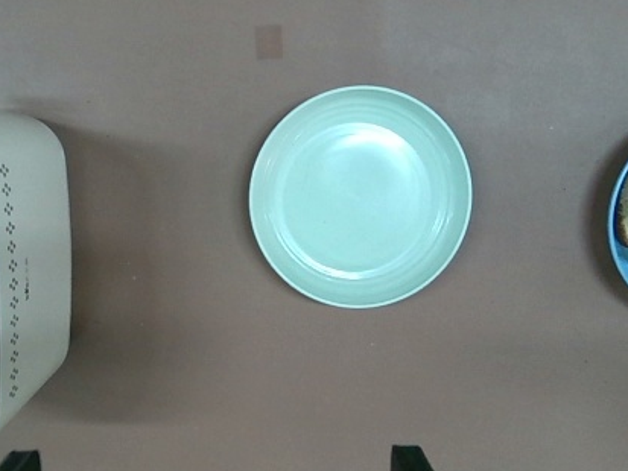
- I'd like the distance from the camera to the plate at pixel (362, 180). Roughly is fine.
- 541 millimeters
- the plate at pixel (362, 180), width
Roughly is fine.
- 199 millimeters
